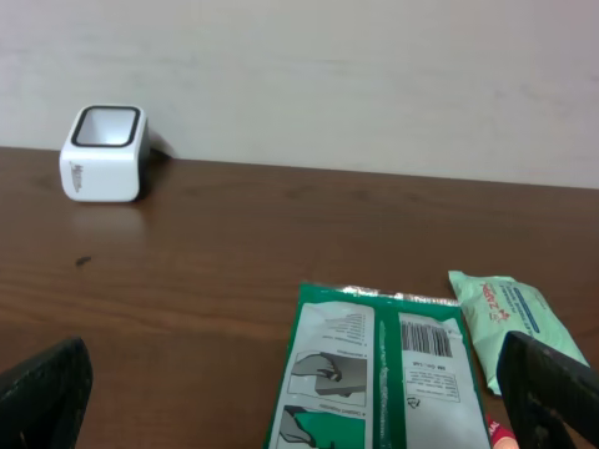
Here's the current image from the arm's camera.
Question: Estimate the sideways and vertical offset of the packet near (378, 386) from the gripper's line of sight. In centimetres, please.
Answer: Approximately 6.1 centimetres right and 14.1 centimetres down.

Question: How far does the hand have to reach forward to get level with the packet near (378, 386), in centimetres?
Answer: Close to 12.9 centimetres.

